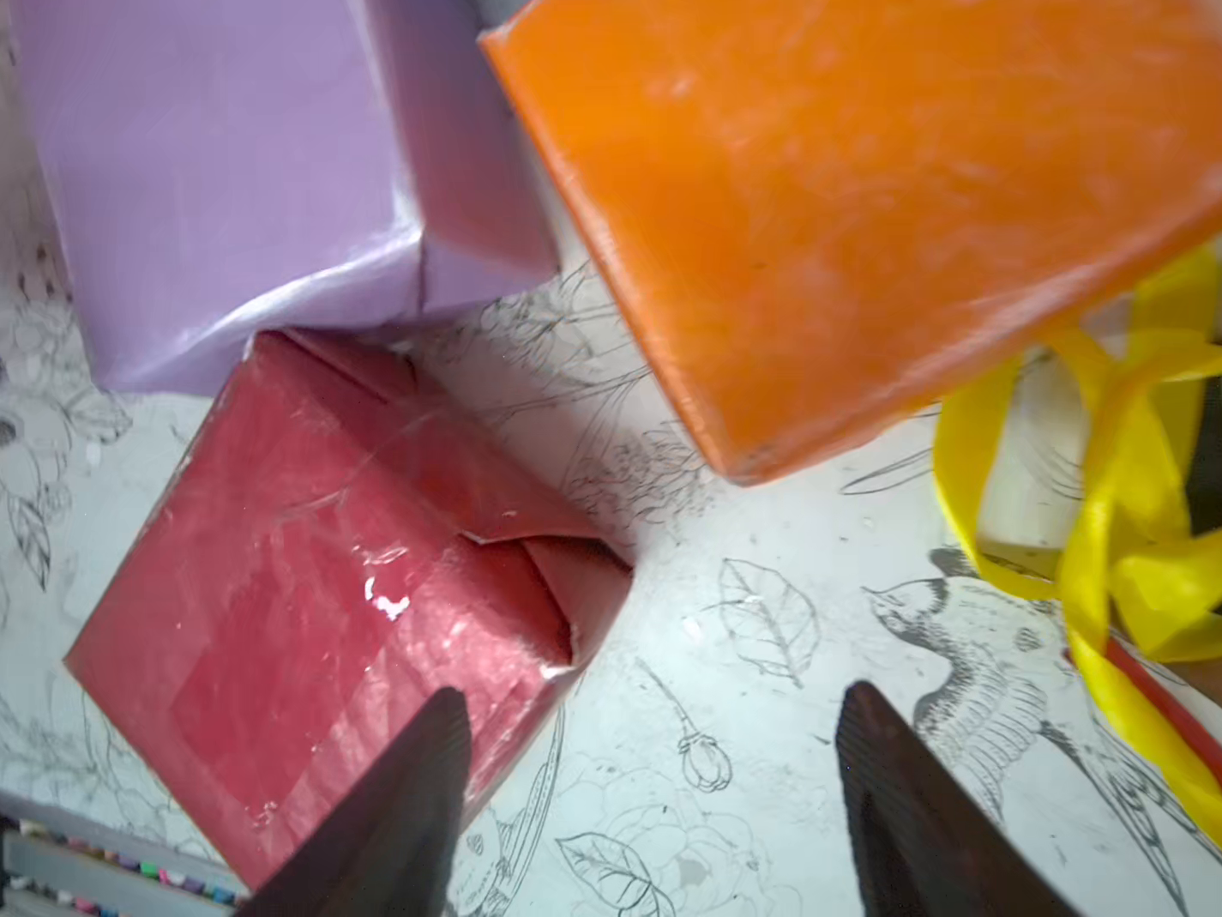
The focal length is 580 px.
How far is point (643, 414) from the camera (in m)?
0.224
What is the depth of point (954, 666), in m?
0.202
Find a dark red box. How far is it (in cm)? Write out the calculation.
Pixel: (342, 566)
Edge pixels: (161, 502), (515, 759)
Apparent size = √((515 - 161)² + (759 - 502)²) = 437 px
Real size ≈ 13.3 cm
Distance from the camera = focal length × real size / apparent size = 580 × 13.3 / 437 = 17.7 cm
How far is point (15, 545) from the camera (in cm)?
30.9
